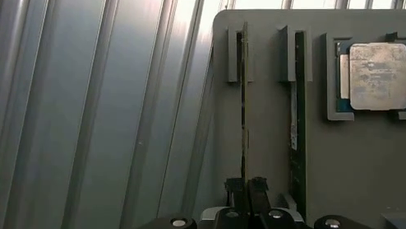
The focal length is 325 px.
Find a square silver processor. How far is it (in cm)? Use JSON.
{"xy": [380, 75], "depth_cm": 20.8}
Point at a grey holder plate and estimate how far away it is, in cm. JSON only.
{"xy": [353, 165], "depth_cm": 22.0}
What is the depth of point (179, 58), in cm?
22.6
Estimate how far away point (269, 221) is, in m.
0.099
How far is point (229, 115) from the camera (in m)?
0.221
